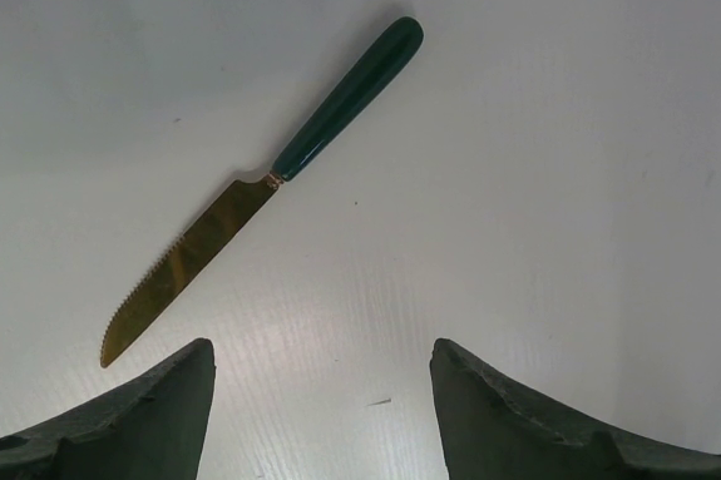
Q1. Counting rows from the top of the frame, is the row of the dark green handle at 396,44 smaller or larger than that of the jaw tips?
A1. smaller

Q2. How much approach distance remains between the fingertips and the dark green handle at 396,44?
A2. 11.6 cm

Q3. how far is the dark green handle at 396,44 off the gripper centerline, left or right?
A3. 3.0 cm to the right

